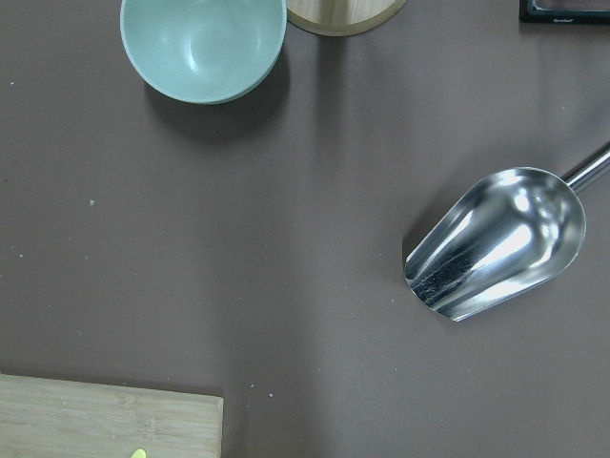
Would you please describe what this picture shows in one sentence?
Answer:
A shiny metal scoop, a pale blue-green bowl and parts of some wooden items rest on a dark grey-brown surface, with the edge of a black object at the top right.
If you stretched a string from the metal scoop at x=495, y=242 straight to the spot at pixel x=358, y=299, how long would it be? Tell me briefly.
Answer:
Around 124 mm, point to point.
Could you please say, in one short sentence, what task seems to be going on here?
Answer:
No action is clearly under way, though the items laid out could be for a scooping or kitchen task.
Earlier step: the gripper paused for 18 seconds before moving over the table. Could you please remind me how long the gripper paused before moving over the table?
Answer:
18 seconds
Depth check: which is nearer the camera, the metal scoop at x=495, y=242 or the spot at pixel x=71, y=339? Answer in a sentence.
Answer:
Pretty sure it's the metal scoop at x=495, y=242.
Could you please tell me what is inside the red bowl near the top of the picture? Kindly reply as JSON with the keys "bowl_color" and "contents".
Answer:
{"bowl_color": "pale blue-green, not red", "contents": "nothing visible, it looks empty"}
